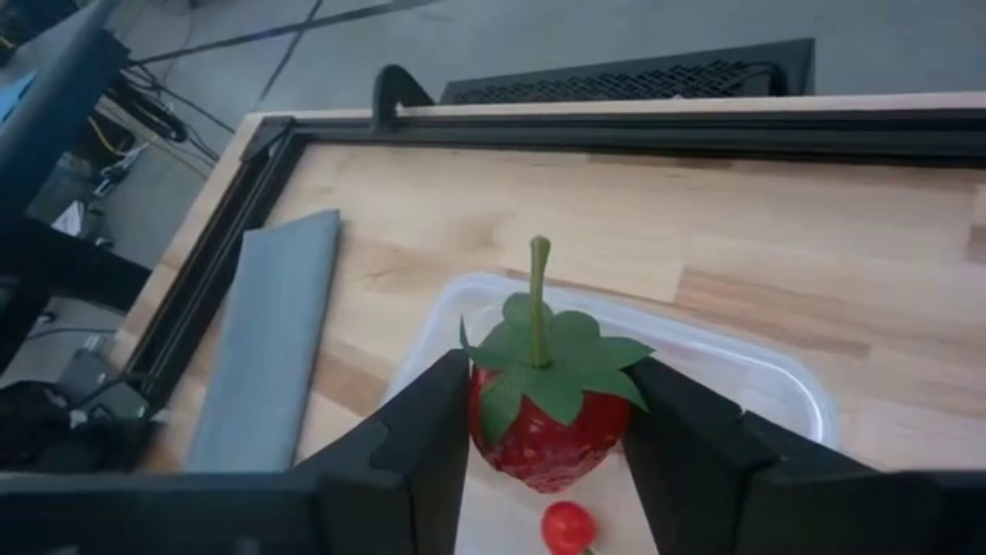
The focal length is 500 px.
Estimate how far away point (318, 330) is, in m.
0.41
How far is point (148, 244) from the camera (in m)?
2.65
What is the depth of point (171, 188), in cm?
280.3
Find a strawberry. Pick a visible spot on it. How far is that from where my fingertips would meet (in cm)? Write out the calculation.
Where the fingertips would meet: pixel (544, 365), depth ≈ 10.9 cm
Strawberry: pixel (552, 393), depth ≈ 8.8 cm
Ahead = object depth - fingertip depth = 8.8 - 10.9 = -2.1 cm
Right of the fingertips ≈ -0.1 cm
Down from the fingertips ≈ 0.1 cm
Straight-line distance = sqrt(ahead^2 + right^2 + down^2) = sqrt((-2.1)^2 + (-0.1)^2 + 0.1^2) = 2.1 cm
